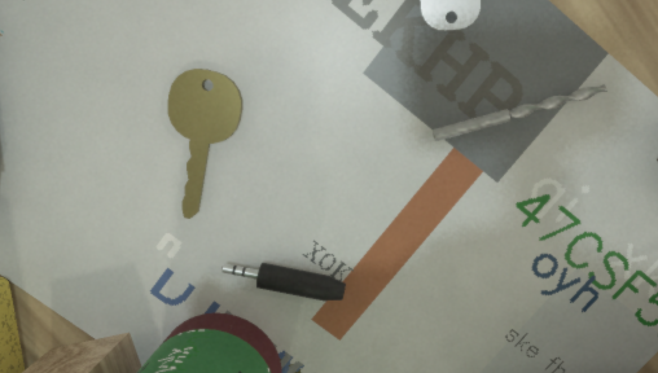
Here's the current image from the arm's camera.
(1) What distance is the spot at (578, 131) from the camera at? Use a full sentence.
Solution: The picture puts the spot at (578, 131) at a depth of 21.0 cm.
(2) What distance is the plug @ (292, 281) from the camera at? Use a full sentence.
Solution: The picture puts the plug @ (292, 281) at a depth of 22.3 cm.
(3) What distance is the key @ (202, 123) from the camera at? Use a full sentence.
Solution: The picture puts the key @ (202, 123) at a depth of 22.2 cm.
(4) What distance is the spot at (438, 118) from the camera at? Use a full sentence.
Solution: The picture puts the spot at (438, 118) at a depth of 21.5 cm.
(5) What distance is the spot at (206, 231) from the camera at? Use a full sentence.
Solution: The picture puts the spot at (206, 231) at a depth of 23.3 cm.
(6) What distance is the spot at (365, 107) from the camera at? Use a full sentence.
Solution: The picture puts the spot at (365, 107) at a depth of 21.7 cm.
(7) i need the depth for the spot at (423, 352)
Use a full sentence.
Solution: From where the picture was taken, the spot at (423, 352) is about 23.3 cm away.
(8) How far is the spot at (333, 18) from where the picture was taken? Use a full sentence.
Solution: The range from the camera to the spot at (333, 18) is 21.3 cm.
